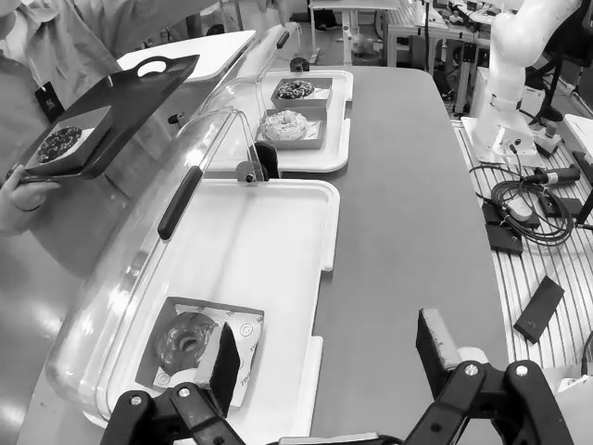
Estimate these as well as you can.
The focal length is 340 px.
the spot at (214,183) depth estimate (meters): 0.605
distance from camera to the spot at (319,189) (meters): 0.568
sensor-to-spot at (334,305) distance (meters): 0.445
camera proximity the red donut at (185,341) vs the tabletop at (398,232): red donut
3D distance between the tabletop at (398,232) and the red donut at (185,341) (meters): 0.368
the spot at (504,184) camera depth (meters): 0.813
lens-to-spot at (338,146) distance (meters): 0.690
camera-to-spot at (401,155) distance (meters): 0.686
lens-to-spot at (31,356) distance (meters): 1.241
